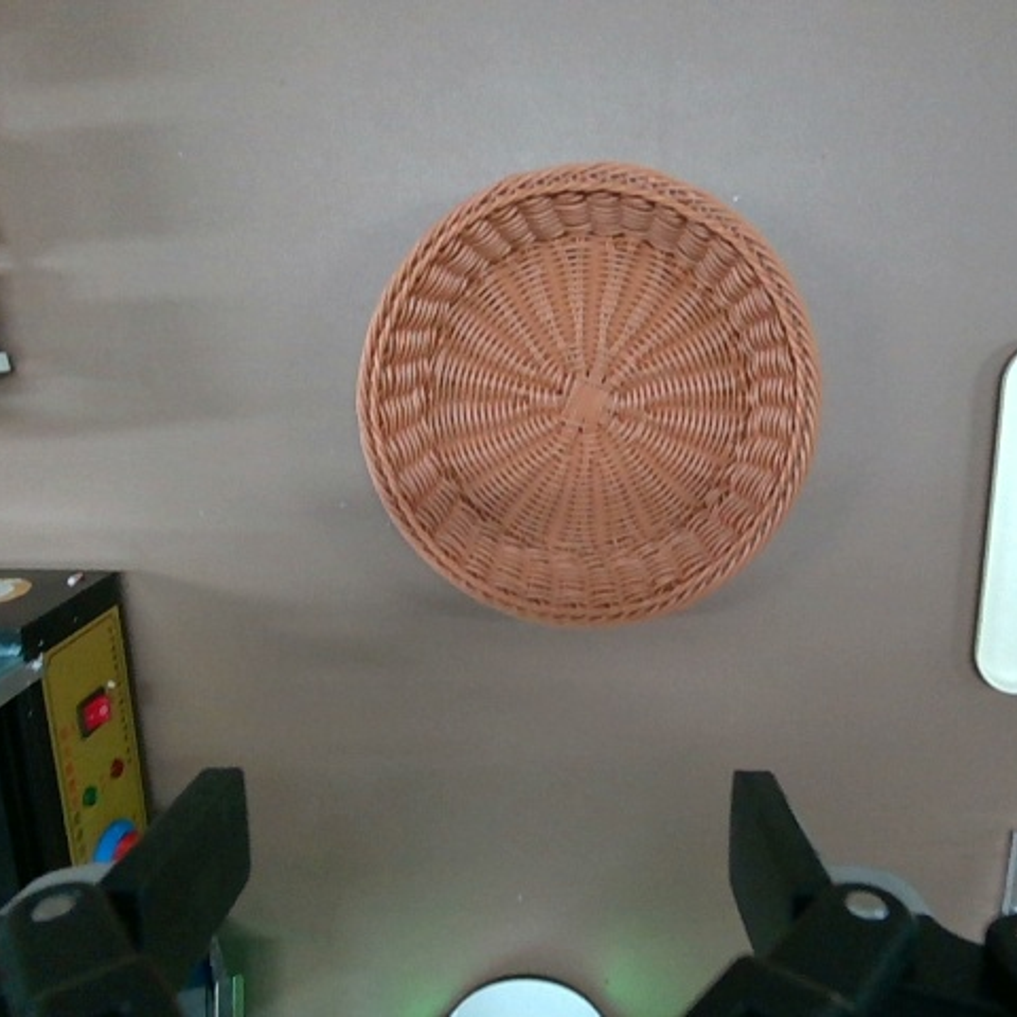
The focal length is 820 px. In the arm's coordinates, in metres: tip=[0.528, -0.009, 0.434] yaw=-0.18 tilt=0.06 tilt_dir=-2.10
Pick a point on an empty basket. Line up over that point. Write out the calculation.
Empty basket: at (587, 390)
Spot straight below the gripper: (547, 461)
Offset right in the picture ≈ 0.028 m
Offset up in the picture ≈ 0.050 m
Picture right, in the arm's axes = (cos(yaw), sin(yaw)) = (cos(-0.18), sin(-0.18)) = (0.984, -0.179)
Picture up, in the arm's axes = (-sin(yaw), cos(yaw)) = (0.179, 0.984)
Move = offset right × picture right + offset up × picture up = 0.028 × (0.984, -0.179) + 0.050 × (0.179, 0.984) = (0.037, 0.044) m
Goal = tip + move = (0.528, -0.009) + (0.037, 0.044) = (0.565, 0.035) m
Length of the move = √(0.037² + 0.044²) = 0.057 m
Already lined up (within 0.02 m)? 0.057 ≥ 0.02, so no
